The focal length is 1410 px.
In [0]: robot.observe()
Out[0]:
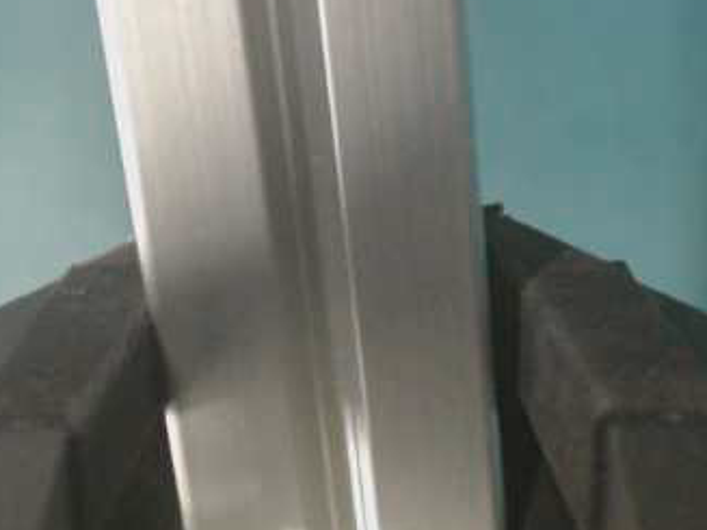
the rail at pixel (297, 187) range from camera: 117 millimeters
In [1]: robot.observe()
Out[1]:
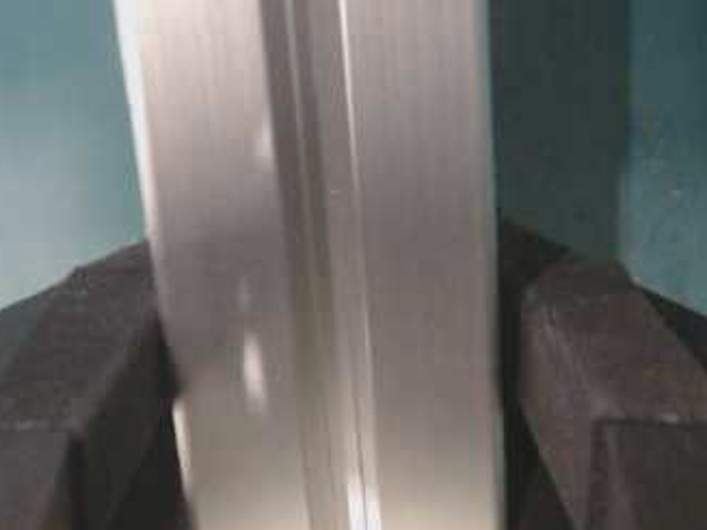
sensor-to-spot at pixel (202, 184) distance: 114 millimeters
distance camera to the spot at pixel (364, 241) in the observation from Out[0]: 116 millimeters
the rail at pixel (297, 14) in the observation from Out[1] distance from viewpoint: 112 millimeters
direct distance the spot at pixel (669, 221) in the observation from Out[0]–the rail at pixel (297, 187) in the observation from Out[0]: 433 millimeters
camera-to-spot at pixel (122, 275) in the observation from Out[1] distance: 124 millimeters
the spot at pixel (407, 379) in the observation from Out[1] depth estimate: 119 millimeters
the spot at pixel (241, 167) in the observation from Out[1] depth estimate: 113 millimeters
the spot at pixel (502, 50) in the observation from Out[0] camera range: 512 millimeters
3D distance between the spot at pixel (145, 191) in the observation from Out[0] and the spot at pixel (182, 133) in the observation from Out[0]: 6 millimeters
